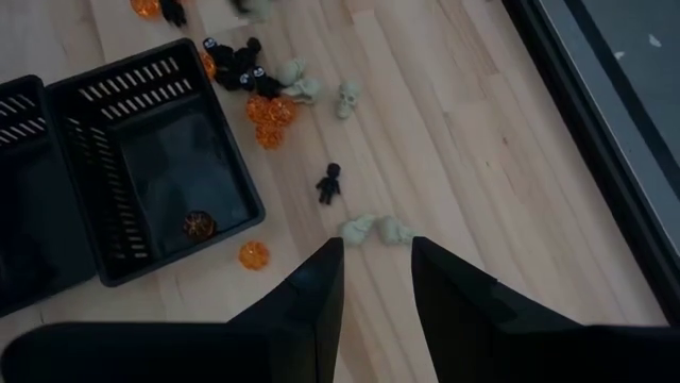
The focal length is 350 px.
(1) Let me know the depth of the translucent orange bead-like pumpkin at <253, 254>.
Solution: It's roughly 27.2 centimetres from the lens.
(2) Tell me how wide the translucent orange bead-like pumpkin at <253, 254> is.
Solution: I'd estimate 2.3 centimetres.
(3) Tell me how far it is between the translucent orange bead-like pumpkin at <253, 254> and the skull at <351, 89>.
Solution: They're about 16.2 centimetres apart.
